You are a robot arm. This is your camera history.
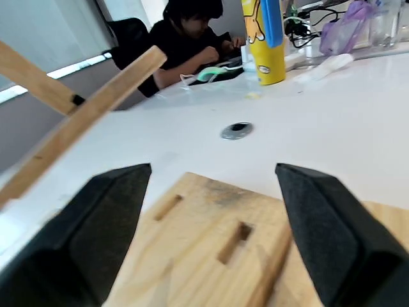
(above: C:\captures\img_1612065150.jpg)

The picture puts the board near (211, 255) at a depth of 14.0 centimetres.
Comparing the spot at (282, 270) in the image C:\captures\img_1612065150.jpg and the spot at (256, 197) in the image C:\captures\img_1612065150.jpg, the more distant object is the spot at (256, 197) in the image C:\captures\img_1612065150.jpg.
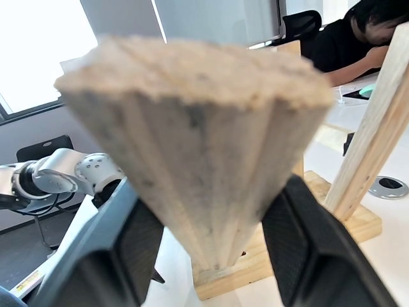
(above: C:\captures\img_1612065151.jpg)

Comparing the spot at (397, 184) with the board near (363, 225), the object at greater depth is the spot at (397, 184).
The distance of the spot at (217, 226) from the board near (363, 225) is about 25.5 centimetres.
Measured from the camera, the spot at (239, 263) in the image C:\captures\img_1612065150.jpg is 13.0 centimetres away.
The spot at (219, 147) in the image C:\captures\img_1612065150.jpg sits 31.5 centimetres from the camera.
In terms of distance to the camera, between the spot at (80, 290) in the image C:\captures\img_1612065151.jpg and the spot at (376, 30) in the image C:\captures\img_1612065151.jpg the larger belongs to the spot at (376, 30) in the image C:\captures\img_1612065151.jpg.
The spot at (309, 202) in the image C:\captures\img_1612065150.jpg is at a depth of 6.9 centimetres.
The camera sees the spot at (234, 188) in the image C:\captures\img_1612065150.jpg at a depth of 18.8 centimetres.
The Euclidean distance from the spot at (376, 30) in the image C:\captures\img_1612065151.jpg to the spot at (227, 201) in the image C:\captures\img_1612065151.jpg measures 124.0 centimetres.
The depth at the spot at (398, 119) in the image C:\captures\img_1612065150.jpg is 23.1 centimetres.
